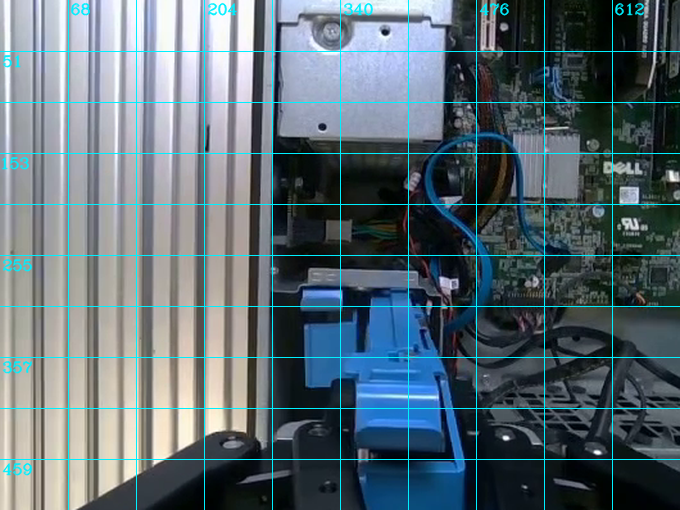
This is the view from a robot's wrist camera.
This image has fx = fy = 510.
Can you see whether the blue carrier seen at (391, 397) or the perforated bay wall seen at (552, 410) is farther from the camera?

The perforated bay wall.

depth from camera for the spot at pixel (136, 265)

Approx. 14.5 inches.

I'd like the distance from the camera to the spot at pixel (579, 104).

Approx. 12.7 inches.

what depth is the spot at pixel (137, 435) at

Approx. 14.9 inches.

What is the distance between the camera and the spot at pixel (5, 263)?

Approx. 14.7 inches.

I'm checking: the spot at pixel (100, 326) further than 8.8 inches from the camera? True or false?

True.

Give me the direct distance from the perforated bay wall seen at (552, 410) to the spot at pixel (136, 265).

Approx. 11.7 inches.

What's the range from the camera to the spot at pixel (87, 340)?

Approx. 14.7 inches.

